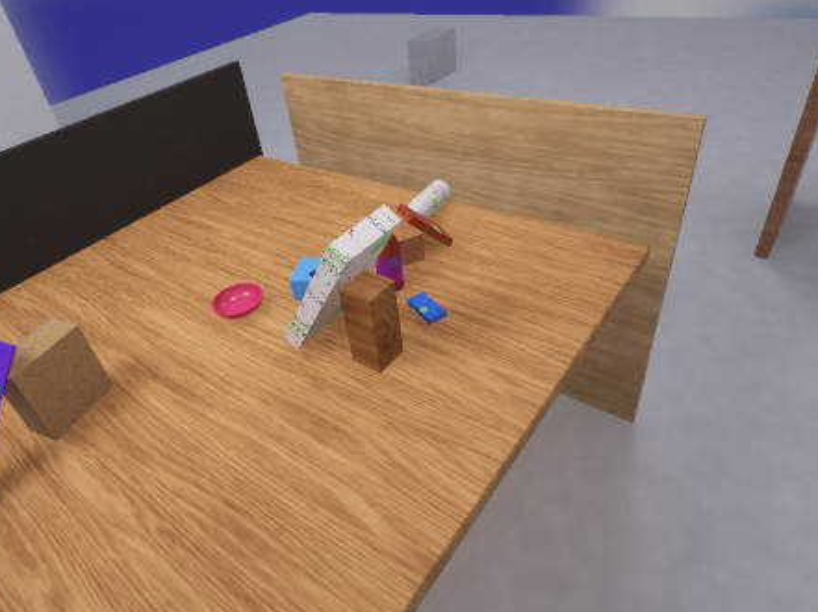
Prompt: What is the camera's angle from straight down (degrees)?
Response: 52 degrees

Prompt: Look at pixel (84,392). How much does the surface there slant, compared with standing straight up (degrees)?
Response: 0 degrees

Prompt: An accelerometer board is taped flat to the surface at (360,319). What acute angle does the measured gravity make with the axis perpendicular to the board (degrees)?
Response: 90 degrees

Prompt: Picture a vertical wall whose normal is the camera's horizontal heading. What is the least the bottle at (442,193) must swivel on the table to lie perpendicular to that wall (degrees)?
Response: 35 degrees

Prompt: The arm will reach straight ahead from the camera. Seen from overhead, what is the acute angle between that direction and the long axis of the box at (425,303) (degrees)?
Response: 28 degrees

